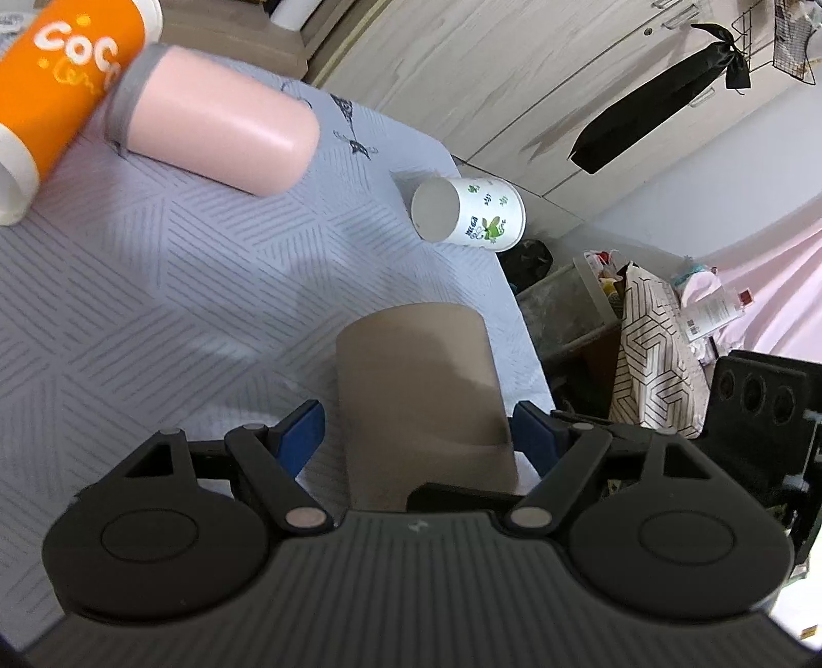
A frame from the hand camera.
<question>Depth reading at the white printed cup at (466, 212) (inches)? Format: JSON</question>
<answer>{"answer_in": 11}</answer>
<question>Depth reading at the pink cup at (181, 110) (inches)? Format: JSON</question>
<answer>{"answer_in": 6}</answer>
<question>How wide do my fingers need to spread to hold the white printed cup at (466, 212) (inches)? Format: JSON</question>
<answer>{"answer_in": 2}</answer>
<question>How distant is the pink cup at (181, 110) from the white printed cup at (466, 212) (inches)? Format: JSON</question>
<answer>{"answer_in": 8}</answer>
